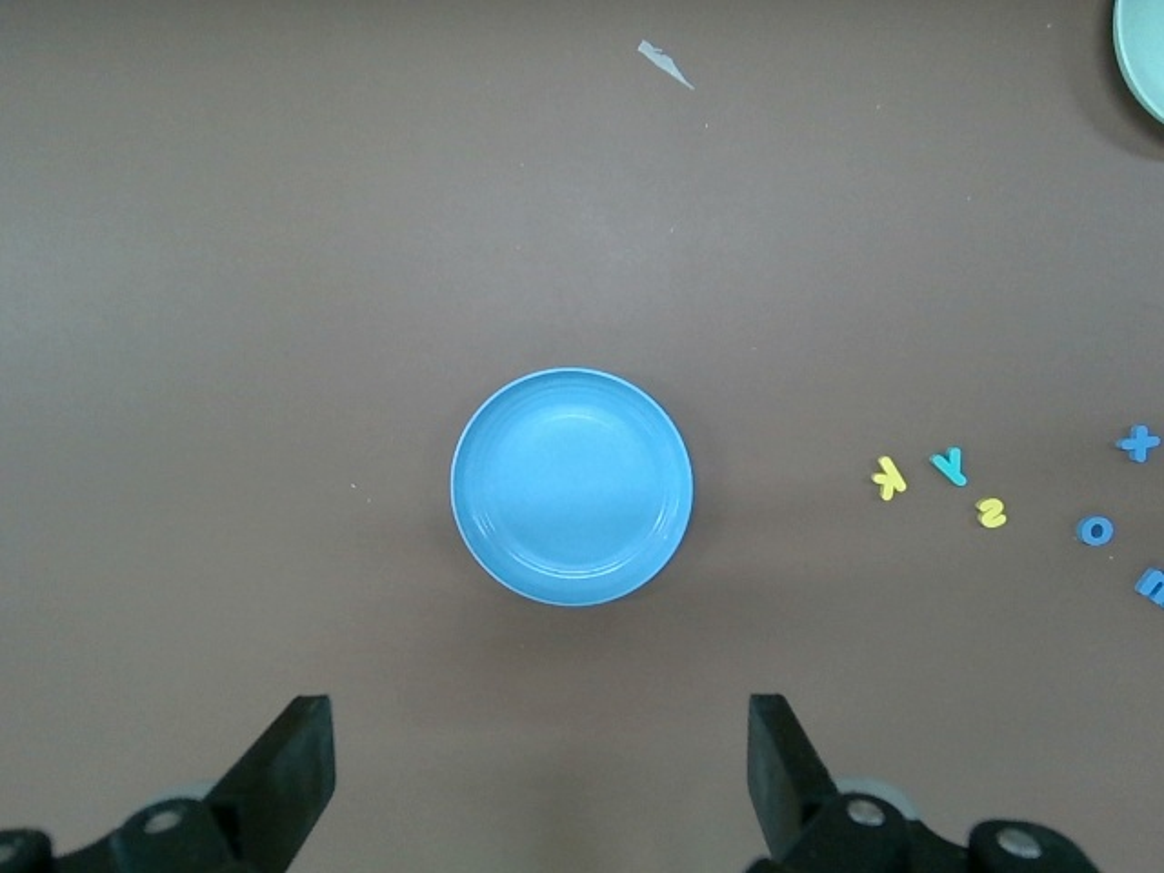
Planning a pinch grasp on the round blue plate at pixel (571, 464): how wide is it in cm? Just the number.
19.6
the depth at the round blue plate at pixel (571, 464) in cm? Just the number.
59.2
